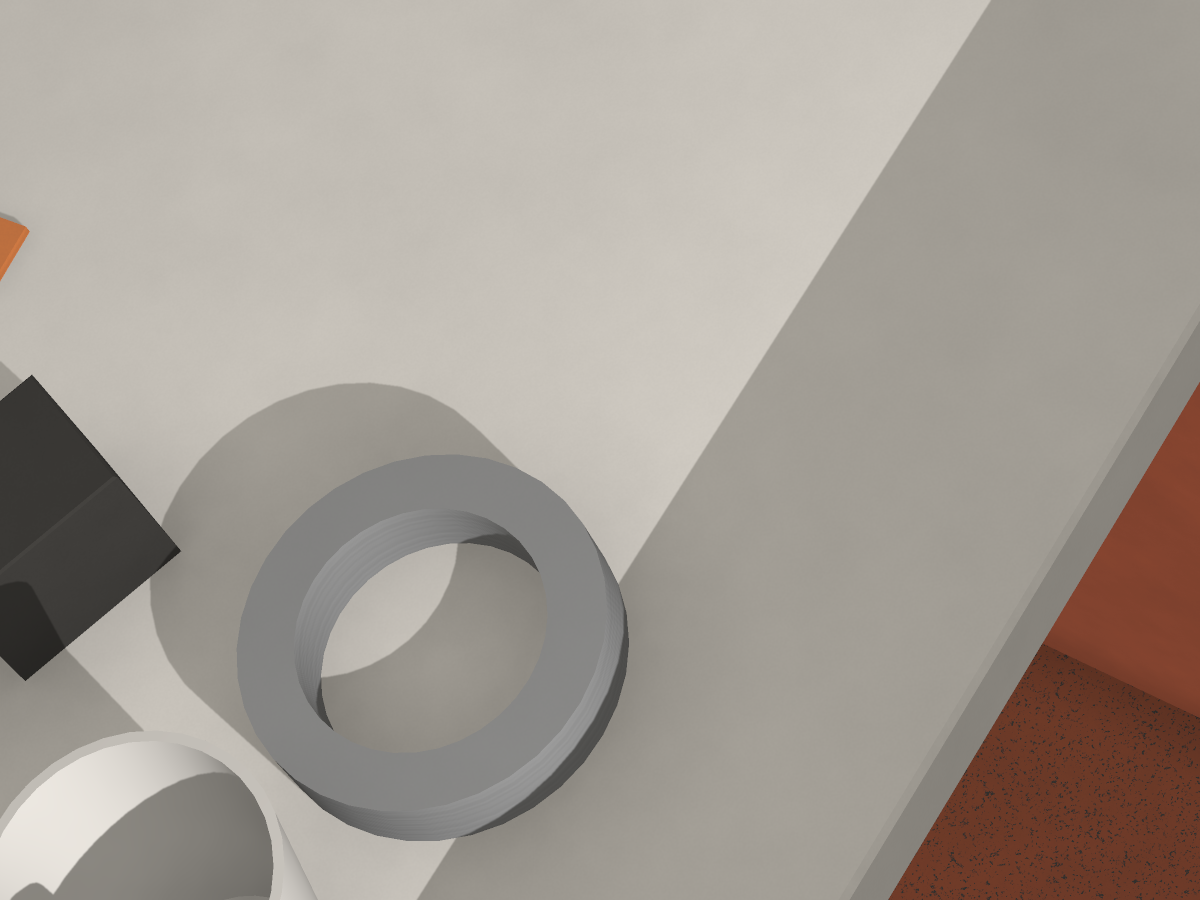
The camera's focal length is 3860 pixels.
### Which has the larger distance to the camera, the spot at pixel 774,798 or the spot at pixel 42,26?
The spot at pixel 42,26

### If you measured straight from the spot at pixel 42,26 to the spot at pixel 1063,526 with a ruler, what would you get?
Around 39.5 cm

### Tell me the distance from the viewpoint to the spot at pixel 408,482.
Around 112.5 cm

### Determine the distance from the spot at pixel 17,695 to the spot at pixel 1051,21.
Around 37.1 cm

